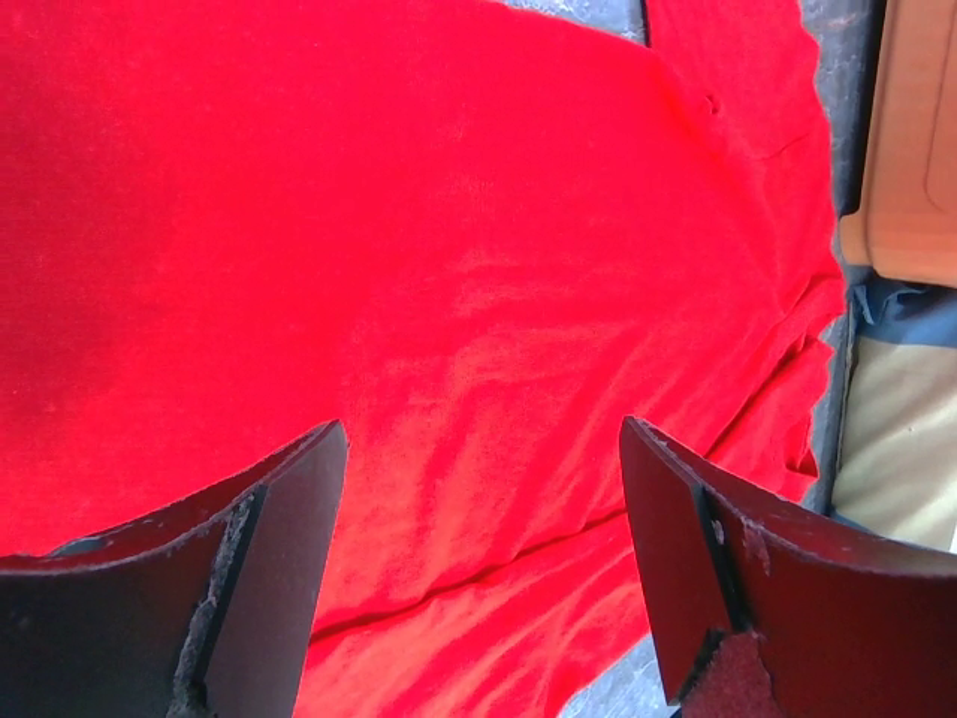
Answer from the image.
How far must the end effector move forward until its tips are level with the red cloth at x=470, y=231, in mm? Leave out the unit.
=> 110
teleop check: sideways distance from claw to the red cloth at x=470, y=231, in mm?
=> left: 5
